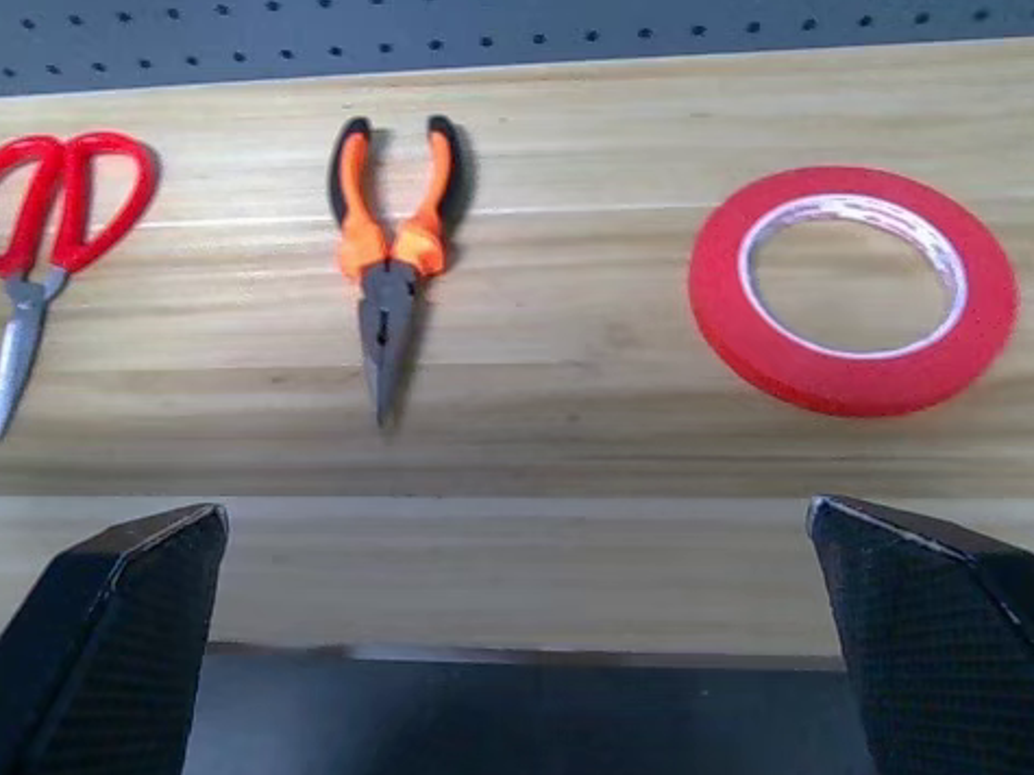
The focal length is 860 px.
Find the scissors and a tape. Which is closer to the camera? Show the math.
Scissors: pixel (62, 160), depth ≈ 39.7 cm
Tape: pixel (913, 377), depth ≈ 29.0 cm
Comparison: 29.0 < 39.7
Answer: tape
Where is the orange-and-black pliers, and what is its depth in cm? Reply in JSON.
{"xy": [386, 273], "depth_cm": 33.1}
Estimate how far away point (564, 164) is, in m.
0.370
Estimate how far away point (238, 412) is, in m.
0.328
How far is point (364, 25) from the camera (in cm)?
40.0
